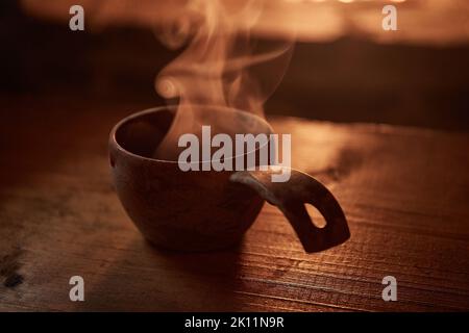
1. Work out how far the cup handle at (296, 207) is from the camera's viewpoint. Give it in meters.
0.466 m
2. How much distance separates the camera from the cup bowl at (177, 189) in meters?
0.503 m
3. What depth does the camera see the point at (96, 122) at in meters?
0.749 m
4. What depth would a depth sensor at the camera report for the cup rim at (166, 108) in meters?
0.585 m
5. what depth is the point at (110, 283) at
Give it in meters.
0.505 m
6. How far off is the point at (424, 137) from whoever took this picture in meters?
0.711 m
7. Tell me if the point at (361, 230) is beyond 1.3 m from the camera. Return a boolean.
false
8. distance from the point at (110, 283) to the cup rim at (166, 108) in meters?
0.133 m
